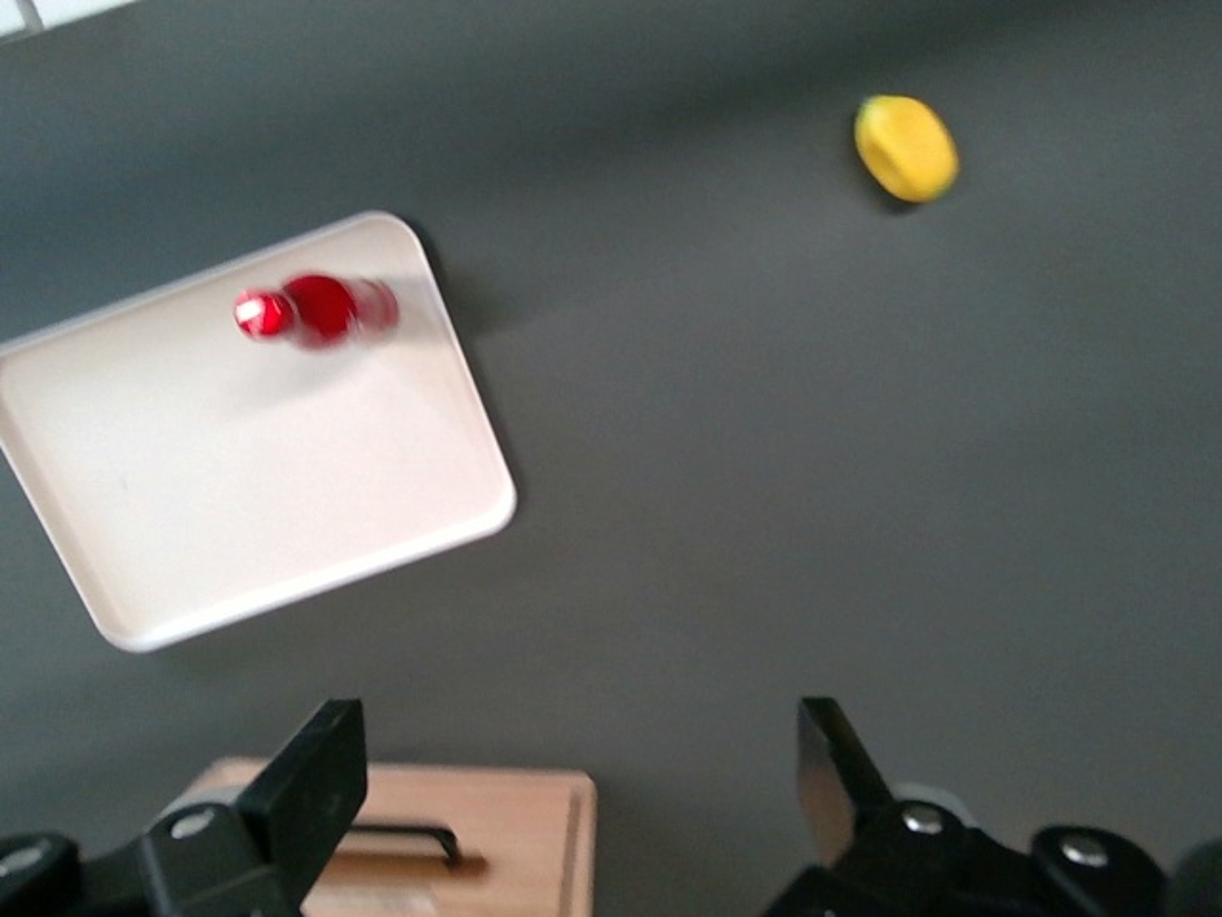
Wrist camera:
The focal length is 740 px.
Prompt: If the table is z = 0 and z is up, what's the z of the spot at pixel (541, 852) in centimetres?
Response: 10.0 cm

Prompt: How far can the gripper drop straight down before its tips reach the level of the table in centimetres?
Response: 45.1 cm

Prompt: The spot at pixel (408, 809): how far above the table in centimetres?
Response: 5.1 cm

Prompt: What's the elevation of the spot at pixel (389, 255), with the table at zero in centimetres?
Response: 0.0 cm

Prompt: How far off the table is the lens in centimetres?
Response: 59.3 cm

